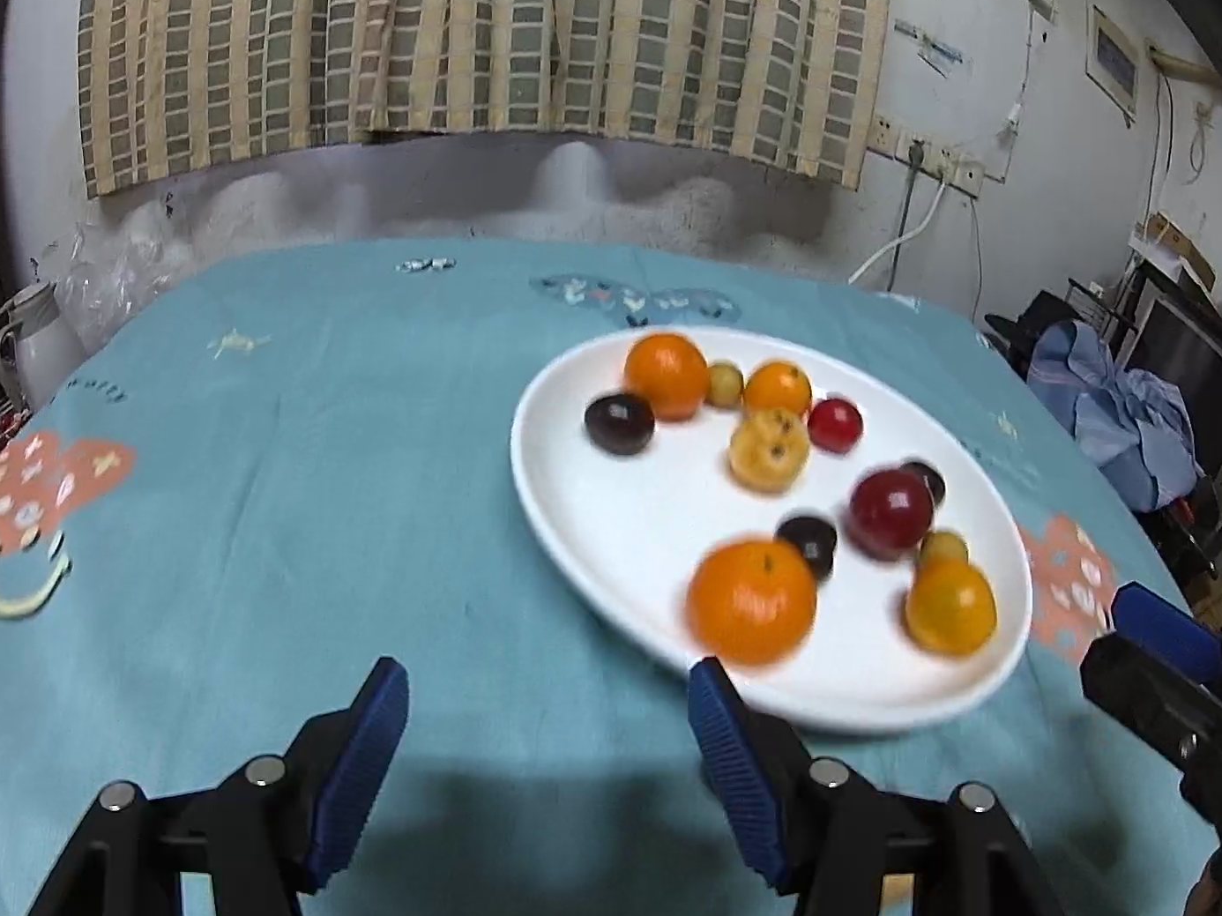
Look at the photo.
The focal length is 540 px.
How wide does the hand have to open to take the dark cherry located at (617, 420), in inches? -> My estimate is 1.3 in.
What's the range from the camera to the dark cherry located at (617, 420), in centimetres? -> Estimated at 24.1 cm.
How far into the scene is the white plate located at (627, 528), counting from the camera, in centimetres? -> The camera is 22.1 cm from the white plate located at (627, 528).
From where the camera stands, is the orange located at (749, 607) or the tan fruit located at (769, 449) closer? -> The orange is in front.
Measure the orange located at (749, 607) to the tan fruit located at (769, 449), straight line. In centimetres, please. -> It's about 9.7 cm.
